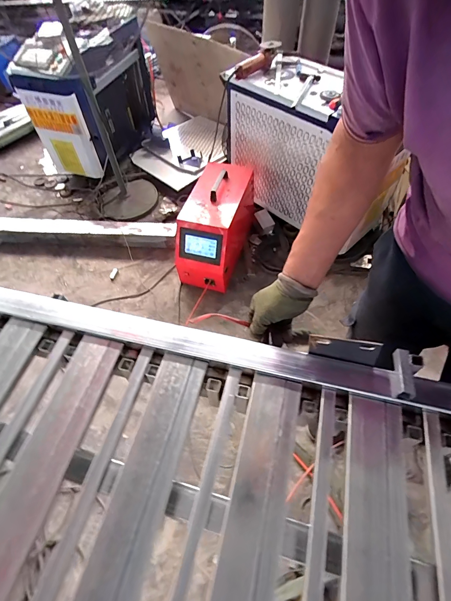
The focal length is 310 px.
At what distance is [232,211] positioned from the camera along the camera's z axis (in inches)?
58.53

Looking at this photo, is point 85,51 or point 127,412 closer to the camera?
point 127,412

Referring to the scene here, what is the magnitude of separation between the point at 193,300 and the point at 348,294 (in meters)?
0.79

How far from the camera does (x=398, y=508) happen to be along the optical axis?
0.44m

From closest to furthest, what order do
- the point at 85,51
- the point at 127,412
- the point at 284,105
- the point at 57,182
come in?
the point at 127,412 < the point at 284,105 < the point at 85,51 < the point at 57,182

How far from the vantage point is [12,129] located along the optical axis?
2204 mm

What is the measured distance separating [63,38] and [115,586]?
88.83 inches

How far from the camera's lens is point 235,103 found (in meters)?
1.53

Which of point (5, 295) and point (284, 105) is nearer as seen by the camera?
point (5, 295)

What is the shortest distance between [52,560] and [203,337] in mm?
361

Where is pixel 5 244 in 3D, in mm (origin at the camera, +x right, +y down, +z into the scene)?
(-1274, -327, 1818)

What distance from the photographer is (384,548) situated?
405 millimetres

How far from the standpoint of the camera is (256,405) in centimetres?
50.4

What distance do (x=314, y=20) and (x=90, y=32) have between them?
1.31 meters

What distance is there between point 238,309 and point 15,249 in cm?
131.7

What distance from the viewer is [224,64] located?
2.33 m

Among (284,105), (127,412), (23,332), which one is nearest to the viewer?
(127,412)

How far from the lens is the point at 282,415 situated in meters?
0.49

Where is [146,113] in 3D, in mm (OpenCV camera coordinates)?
(-593, -1400, 2342)

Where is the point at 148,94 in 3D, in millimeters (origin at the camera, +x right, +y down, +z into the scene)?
(-578, -1550, 2358)

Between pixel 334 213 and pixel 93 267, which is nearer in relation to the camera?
pixel 334 213

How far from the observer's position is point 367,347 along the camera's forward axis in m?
0.49

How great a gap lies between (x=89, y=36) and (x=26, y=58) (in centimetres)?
35.5
